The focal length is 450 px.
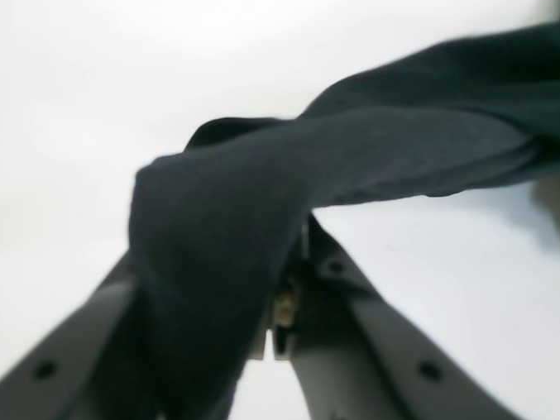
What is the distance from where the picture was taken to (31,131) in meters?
0.220

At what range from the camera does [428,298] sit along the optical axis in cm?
25.4

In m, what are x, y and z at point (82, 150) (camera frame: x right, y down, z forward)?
(-0.101, -0.031, 0.224)

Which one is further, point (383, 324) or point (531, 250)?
point (531, 250)

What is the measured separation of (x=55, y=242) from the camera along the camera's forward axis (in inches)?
8.59

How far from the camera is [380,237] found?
9.87 inches

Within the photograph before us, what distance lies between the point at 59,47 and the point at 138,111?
0.169ft

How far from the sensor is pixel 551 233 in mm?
264

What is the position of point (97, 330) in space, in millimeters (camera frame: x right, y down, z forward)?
(-29, 19, 68)

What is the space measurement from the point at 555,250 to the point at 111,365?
26.8 cm

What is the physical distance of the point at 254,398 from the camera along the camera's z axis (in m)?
0.234

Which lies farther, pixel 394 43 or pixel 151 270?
pixel 394 43

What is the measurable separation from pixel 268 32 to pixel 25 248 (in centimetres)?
16.9

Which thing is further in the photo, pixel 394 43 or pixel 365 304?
pixel 394 43

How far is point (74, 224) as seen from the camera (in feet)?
0.723

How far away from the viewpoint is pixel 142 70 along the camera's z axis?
232 millimetres
